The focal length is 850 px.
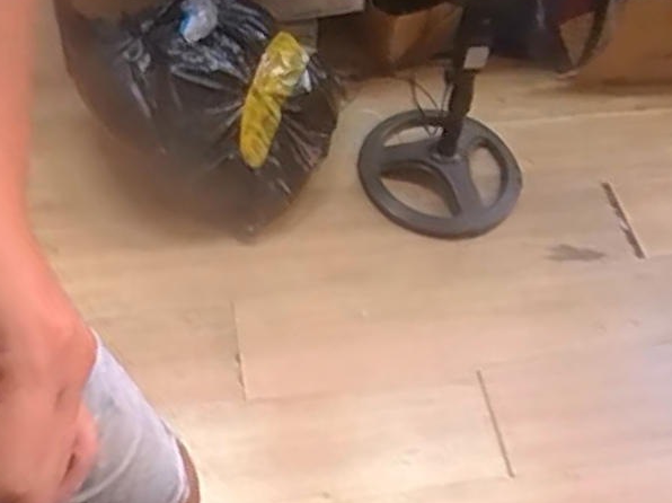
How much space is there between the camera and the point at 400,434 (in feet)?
4.576

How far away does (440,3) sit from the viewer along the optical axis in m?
1.726

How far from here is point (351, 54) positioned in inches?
76.62

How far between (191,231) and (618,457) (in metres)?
0.823

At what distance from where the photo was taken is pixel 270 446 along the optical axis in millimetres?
1379

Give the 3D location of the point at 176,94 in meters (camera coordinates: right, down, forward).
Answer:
(-0.270, -0.267, 1.431)

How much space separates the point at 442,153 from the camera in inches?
66.36

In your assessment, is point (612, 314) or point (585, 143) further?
point (585, 143)

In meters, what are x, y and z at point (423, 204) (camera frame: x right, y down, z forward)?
(0.172, -0.093, 1.677)

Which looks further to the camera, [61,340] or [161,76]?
[161,76]

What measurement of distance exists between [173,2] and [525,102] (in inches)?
31.96

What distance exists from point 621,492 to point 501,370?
0.869ft

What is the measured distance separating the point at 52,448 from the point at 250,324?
1.194 m

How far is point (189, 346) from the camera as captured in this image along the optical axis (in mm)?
1456

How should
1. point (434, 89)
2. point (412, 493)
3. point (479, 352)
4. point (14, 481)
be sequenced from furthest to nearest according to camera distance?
point (434, 89) > point (479, 352) > point (412, 493) > point (14, 481)

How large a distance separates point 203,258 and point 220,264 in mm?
34

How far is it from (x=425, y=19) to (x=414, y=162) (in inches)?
12.65

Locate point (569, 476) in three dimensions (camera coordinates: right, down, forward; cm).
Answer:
(37.1, 35.5, 138.0)

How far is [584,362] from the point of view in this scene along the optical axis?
1521mm

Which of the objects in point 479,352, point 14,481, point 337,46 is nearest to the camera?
point 14,481

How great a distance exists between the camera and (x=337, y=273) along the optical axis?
5.148ft

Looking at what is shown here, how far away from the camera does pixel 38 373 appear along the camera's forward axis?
29.3 centimetres
